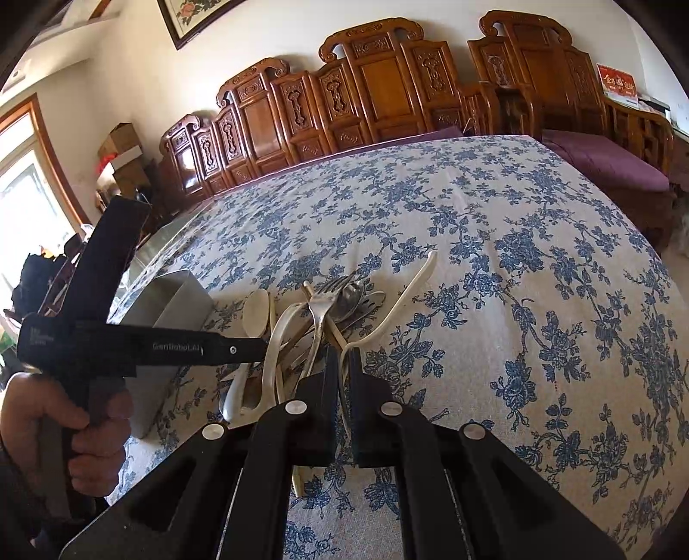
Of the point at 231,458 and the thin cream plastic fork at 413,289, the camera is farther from the thin cream plastic fork at 413,289.
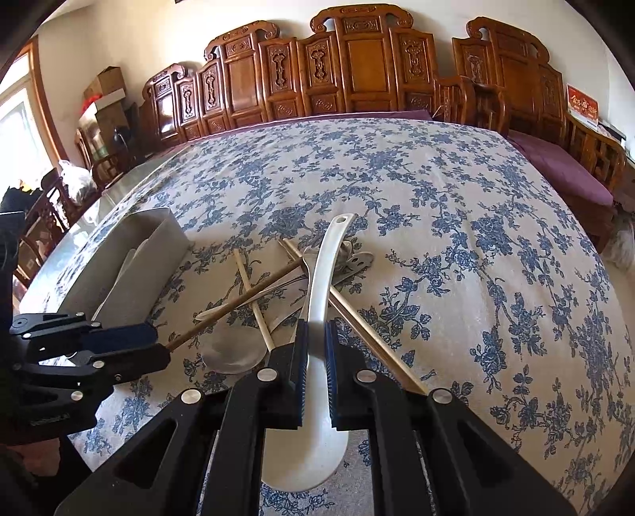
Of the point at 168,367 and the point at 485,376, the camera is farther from the point at 168,367.
